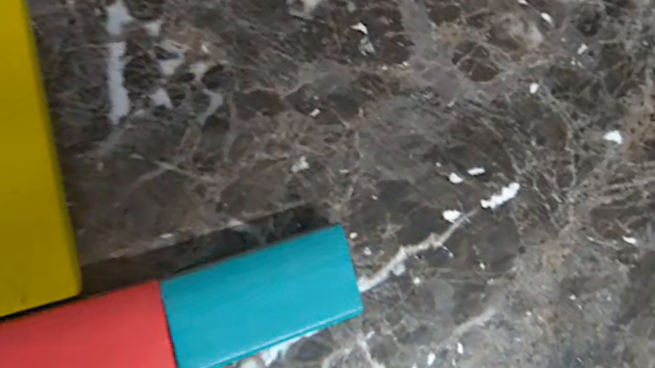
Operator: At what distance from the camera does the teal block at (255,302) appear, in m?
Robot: 0.204 m
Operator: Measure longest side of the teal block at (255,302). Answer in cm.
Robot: 5.9 cm
